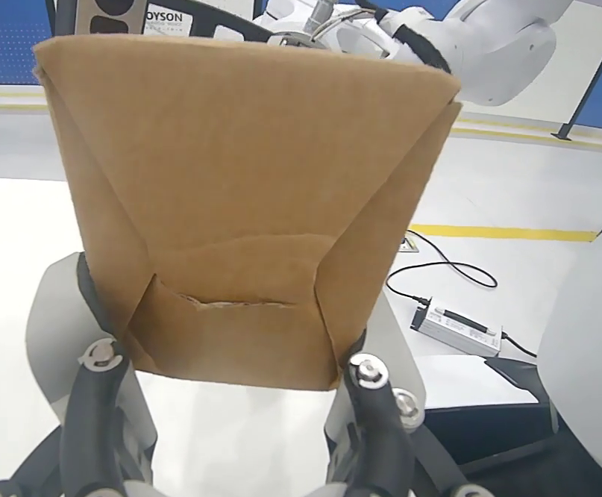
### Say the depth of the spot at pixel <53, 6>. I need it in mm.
2264

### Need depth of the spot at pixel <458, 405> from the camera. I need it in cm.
67.1

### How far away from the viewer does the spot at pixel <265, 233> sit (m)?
0.086

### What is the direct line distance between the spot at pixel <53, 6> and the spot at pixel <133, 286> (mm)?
3217

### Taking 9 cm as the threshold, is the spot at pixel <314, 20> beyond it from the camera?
yes

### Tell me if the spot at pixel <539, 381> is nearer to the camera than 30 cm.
no

